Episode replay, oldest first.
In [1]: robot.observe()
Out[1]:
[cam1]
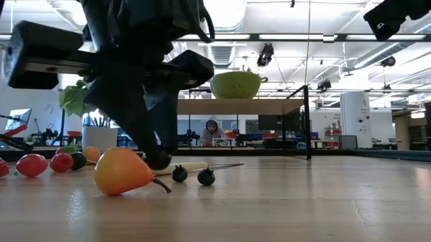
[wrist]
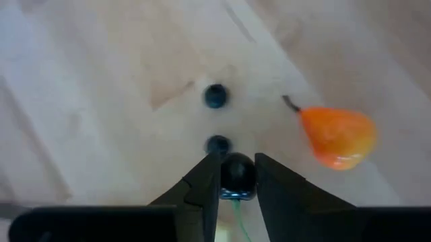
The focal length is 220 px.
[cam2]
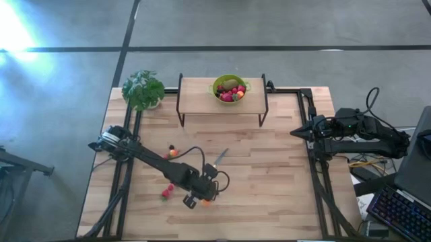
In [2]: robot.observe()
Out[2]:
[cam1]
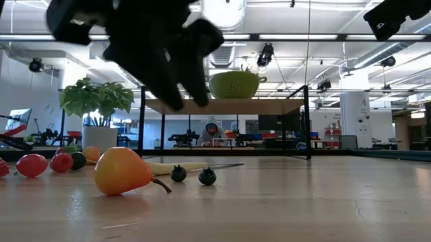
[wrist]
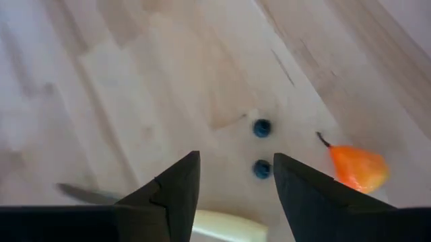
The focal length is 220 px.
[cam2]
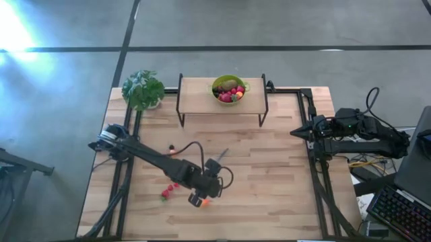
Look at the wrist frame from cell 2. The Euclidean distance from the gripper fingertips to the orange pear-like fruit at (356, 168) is 85 millimeters.
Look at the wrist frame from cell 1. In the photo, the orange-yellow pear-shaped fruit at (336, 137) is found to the right of the gripper.
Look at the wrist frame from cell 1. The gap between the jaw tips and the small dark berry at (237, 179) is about 10 millimeters.
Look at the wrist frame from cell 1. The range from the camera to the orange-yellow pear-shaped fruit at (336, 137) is 102 millimeters.
